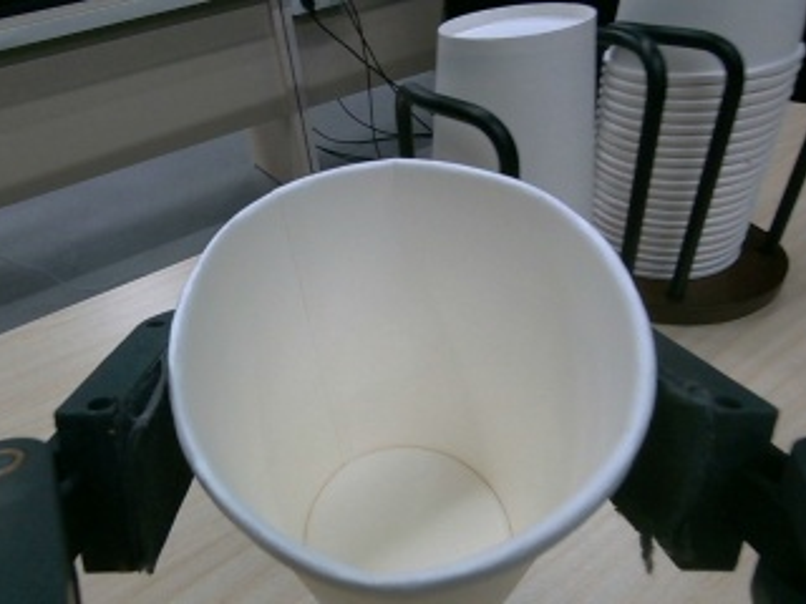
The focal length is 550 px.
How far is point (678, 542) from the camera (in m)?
0.071
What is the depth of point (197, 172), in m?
2.108
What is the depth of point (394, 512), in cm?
13.0
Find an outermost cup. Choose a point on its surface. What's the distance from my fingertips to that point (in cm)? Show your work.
Where the fingertips would meet: pixel (394, 333), depth ≈ 11.2 cm
Outermost cup: pixel (409, 353), depth ≈ 11.6 cm
Forward = object depth - fingertip depth = 11.6 - 11.2 = 0.4 cm
Right of the fingertips ≈ 0.4 cm
Down from the fingertips ≈ 0.5 cm
Total distance = √(forward² + right² + down²) = √(0.4² + 0.4² + 0.5²) = 0.8 cm
